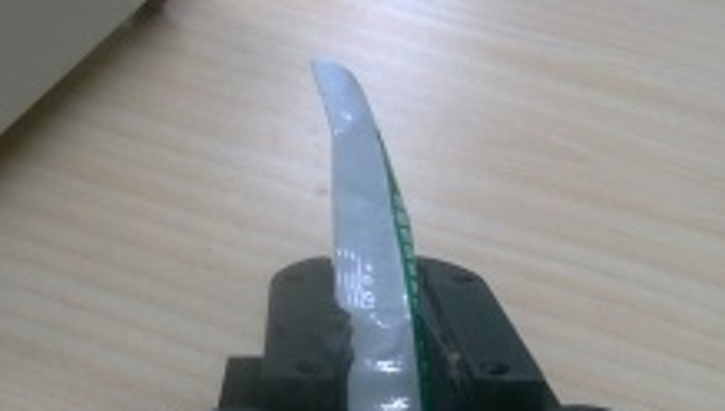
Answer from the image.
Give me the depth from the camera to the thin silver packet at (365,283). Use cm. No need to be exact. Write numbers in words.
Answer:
Ten centimetres.
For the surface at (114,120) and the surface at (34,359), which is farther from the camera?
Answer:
The surface at (114,120).
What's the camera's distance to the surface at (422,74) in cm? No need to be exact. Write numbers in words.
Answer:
Twenty-six centimetres.
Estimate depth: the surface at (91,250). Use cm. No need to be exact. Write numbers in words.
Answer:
Eighteen centimetres.
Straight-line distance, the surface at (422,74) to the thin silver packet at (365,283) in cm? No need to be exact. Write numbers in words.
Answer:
Seventeen centimetres.
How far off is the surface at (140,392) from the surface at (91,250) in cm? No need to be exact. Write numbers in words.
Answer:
Four centimetres.
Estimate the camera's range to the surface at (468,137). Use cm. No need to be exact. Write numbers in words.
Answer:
Twenty-four centimetres.
